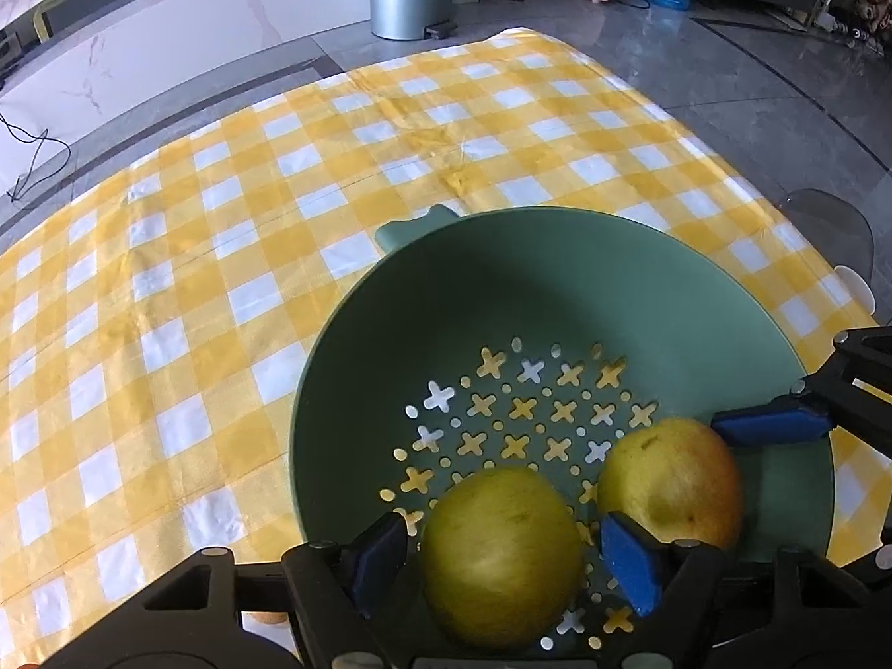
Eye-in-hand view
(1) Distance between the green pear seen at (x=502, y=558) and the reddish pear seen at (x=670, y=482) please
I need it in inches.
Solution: around 2.9 in
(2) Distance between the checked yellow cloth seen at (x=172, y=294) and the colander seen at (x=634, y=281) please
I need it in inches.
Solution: around 10.6 in
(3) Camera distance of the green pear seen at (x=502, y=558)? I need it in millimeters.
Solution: around 148 mm
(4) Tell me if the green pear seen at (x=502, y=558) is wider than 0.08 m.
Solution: no
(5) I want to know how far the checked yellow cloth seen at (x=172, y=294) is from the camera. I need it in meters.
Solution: around 0.251 m
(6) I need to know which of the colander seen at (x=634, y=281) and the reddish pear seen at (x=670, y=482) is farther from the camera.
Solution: the colander
